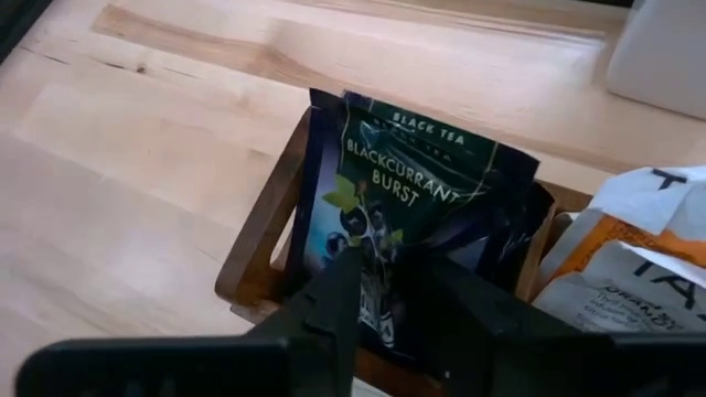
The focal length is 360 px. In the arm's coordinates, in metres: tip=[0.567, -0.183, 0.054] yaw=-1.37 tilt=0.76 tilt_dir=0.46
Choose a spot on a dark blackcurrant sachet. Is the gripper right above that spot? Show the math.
Dark blackcurrant sachet: pixel (408, 208)
Spot straight below the gripper: (392, 260)
Error right in the picture ≈ 0.007 m
Error up in the picture ≈ 0.010 m
Picture right, in the arm's axes = (cos(yaw), sin(yaw)) = (cos(-1.37), sin(-1.37)) = (0.199, -0.980)
Picture up, in the arm's axes = (-sin(yaw), cos(yaw)) = (0.980, 0.199)
Move = error right × picture right + error up × picture up = 0.007 × (0.199, -0.980) + 0.010 × (0.980, 0.199) = (0.011, -0.005) m
New position = tip + move = (0.567, -0.183) + (0.011, -0.005) = (0.578, -0.188) m
Distance to move = √(0.011² + (-0.005)²) = 0.012 m
Lined up (within 0.02 m)? 0.012 < 0.02, so yes
